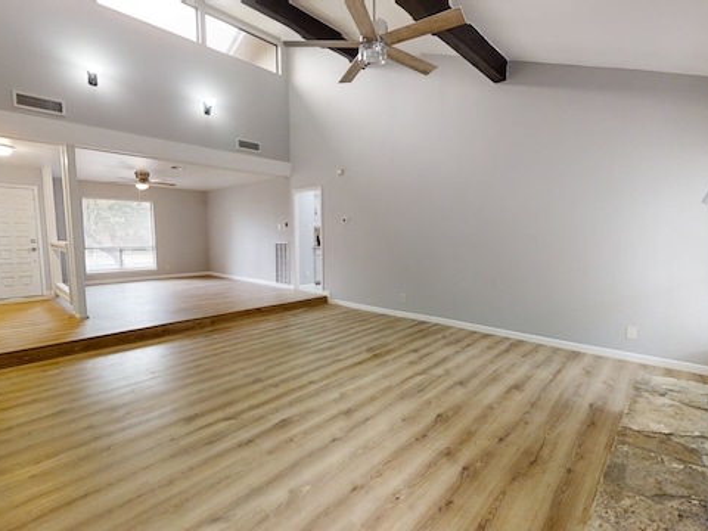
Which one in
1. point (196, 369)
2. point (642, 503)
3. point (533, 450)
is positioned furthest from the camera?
point (196, 369)

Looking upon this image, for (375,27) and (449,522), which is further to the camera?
(375,27)

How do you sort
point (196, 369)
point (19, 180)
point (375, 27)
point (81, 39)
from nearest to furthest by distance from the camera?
1. point (375, 27)
2. point (196, 369)
3. point (81, 39)
4. point (19, 180)

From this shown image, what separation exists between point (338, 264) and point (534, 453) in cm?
452

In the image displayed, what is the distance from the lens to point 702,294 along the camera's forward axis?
3.51 m

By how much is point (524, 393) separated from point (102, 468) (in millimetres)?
3030

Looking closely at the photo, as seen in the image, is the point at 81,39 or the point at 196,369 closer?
the point at 196,369

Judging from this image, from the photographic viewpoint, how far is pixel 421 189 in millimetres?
5240

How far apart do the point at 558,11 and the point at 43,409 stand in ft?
16.4

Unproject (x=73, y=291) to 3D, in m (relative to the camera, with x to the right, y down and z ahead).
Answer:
(-3.74, 0.34, 4.77)

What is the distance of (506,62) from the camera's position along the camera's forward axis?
4327 millimetres

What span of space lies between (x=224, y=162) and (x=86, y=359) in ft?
11.6

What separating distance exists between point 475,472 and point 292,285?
570cm

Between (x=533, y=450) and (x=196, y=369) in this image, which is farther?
(x=196, y=369)

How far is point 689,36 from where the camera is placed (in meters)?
2.79

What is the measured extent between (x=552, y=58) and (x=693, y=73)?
1.21 metres

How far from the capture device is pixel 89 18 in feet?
14.5

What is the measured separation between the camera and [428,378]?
334 cm

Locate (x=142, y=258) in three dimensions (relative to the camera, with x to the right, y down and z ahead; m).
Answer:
(-5.17, -0.16, 8.78)

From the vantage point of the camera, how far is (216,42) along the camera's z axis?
589 centimetres

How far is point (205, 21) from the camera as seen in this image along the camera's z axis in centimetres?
568

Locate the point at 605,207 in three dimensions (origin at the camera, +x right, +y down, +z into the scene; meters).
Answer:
(2.66, -0.62, 3.91)

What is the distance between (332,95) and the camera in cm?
618
